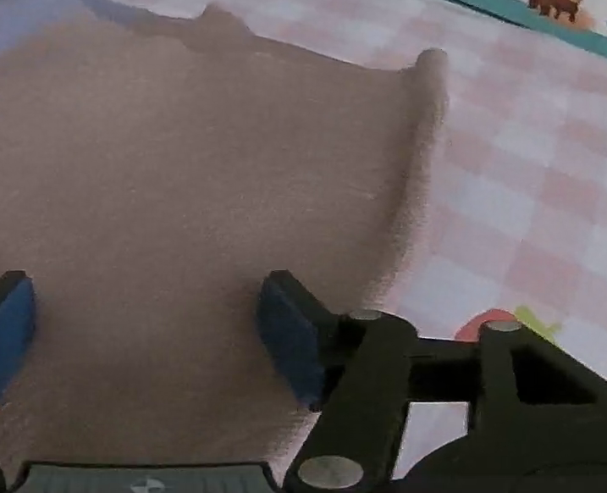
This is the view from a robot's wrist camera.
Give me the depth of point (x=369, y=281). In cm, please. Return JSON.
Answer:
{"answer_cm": 16.6}
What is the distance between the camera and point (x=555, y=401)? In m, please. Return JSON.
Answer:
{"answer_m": 0.085}
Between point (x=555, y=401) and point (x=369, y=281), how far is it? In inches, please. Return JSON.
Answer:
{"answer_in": 3.3}
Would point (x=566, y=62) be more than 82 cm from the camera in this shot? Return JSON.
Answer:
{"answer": false}
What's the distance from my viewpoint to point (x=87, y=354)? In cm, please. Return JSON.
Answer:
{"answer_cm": 14.2}
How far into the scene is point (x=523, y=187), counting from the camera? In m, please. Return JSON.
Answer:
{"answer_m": 0.246}
